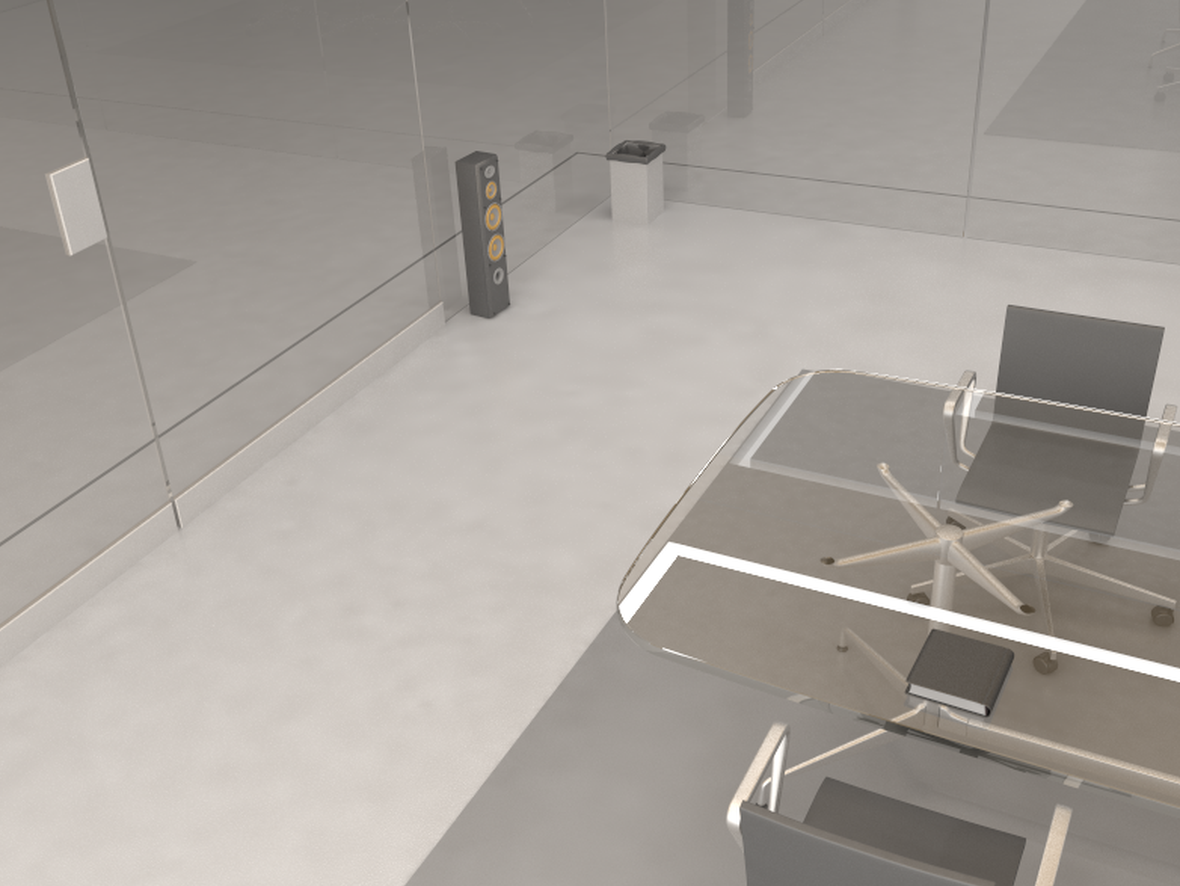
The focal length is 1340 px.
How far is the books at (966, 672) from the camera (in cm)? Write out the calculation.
Endpoints: (916, 659), (1002, 684)
Actual size ~ 17.7 cm
Apparent size = sqrt((1002 - 916)**2 + (684 - 659)**2) = 90 px
Distance from the camera = focal length * actual size / apparent size = 1340 * 17.7 / 90 = 263.5 cm
